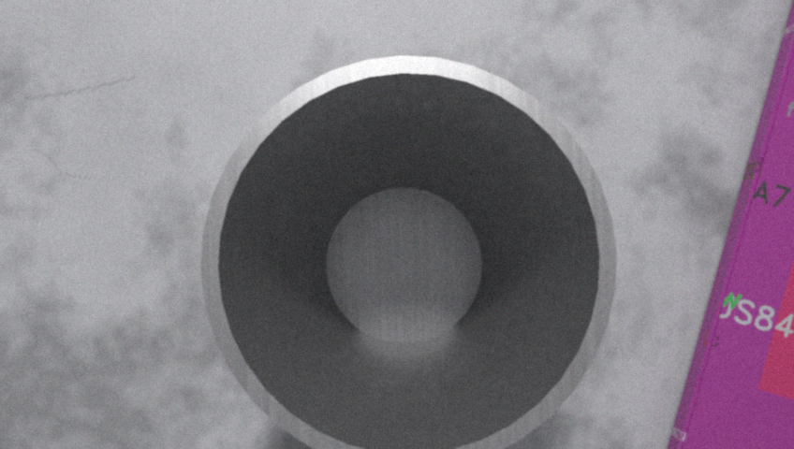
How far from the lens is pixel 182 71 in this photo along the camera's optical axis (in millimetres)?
263

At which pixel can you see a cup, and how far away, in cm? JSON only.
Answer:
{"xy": [408, 259], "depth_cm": 25.6}

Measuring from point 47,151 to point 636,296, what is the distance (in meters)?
0.177

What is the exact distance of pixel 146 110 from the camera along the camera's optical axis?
262 millimetres

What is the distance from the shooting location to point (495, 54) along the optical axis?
263mm

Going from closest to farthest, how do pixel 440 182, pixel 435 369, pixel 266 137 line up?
pixel 266 137
pixel 435 369
pixel 440 182

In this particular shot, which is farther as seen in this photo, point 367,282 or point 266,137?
point 367,282

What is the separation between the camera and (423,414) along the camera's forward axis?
0.178 metres

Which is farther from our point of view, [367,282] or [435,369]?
[367,282]

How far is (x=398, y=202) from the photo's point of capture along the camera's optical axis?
0.257 metres

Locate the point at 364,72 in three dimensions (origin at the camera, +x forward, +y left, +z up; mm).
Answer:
(157, 6, 27)

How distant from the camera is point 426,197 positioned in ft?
0.843

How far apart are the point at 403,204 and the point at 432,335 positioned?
3.8 centimetres

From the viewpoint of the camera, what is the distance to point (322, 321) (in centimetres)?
22.6

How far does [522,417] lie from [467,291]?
0.337ft

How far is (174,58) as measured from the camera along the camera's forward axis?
263mm

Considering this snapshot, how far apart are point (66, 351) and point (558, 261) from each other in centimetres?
15.3

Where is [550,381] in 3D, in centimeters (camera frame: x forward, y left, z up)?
(15.8, -2.7, -2.8)
